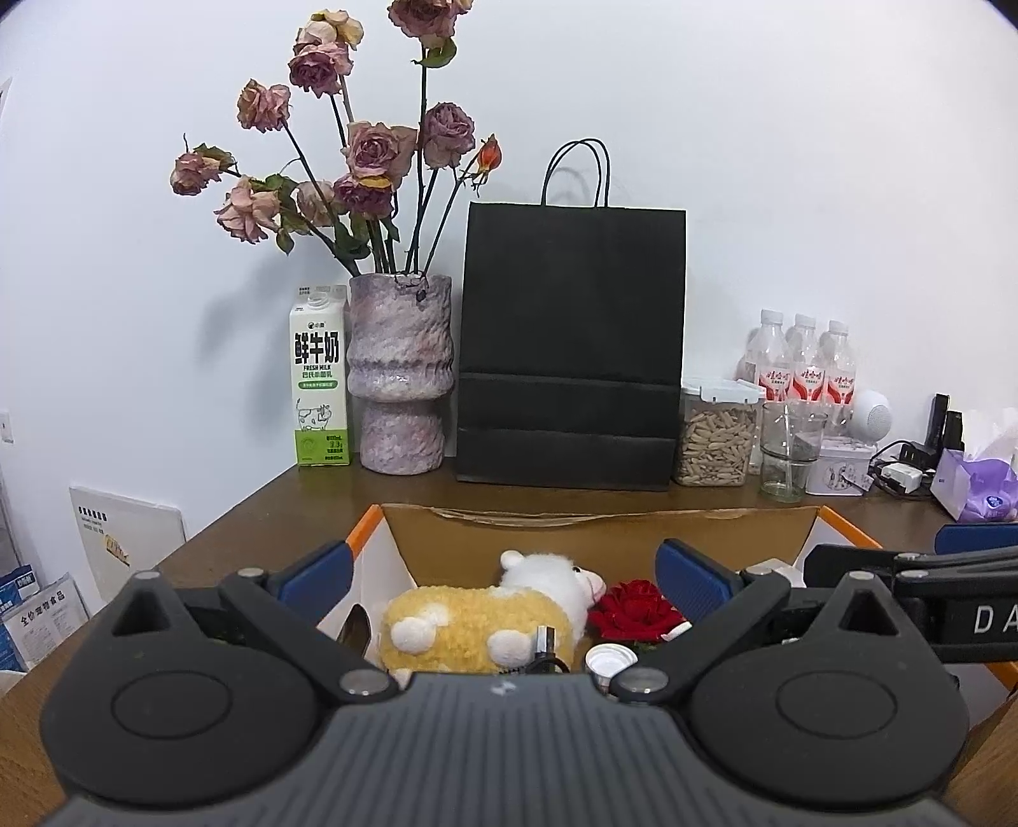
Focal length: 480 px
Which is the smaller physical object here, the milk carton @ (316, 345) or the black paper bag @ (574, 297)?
milk carton

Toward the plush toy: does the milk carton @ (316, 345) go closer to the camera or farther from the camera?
closer

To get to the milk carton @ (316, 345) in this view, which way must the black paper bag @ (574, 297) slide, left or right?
left

